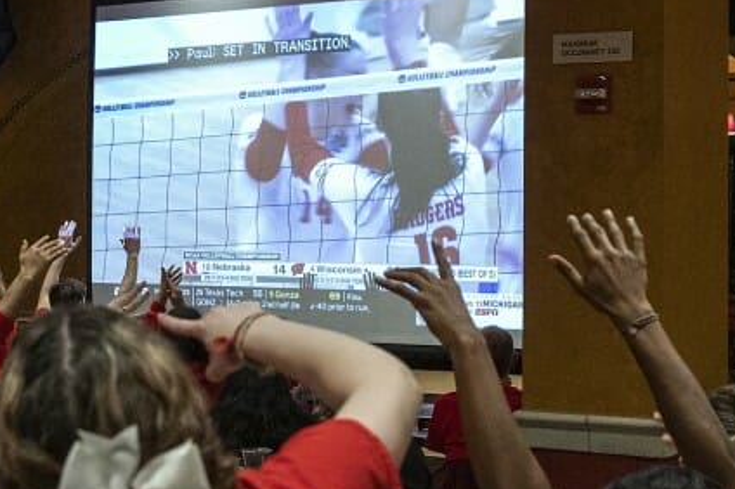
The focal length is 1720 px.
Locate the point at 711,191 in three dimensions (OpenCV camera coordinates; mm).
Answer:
(1349, -204, 6921)

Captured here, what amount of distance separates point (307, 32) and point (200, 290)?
5.54 ft

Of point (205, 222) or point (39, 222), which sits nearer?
point (205, 222)

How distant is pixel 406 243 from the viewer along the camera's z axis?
9690mm

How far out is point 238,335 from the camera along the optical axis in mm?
1841

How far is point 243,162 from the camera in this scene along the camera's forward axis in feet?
34.1

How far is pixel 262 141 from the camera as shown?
33.7 ft

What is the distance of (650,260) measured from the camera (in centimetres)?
654

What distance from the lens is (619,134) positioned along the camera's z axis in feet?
22.0

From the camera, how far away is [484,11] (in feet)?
31.6

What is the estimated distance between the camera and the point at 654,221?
6.62 metres

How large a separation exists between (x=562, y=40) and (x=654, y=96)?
444mm

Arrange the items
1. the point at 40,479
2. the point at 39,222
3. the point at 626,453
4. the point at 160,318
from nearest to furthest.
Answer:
the point at 40,479
the point at 160,318
the point at 626,453
the point at 39,222

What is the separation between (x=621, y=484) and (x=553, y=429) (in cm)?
455

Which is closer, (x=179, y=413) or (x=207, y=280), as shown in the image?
(x=179, y=413)

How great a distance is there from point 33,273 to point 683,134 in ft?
12.6

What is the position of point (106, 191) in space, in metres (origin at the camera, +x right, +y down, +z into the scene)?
(-1.70, -0.35, 11.13)

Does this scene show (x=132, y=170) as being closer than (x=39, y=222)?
Yes

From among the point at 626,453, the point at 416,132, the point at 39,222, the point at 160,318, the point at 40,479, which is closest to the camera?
the point at 40,479

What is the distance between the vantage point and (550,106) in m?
6.85

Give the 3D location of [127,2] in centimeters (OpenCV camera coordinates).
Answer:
(-157, -158, 1129)

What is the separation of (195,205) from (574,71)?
14.0 ft

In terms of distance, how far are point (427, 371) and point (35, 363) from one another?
8928mm
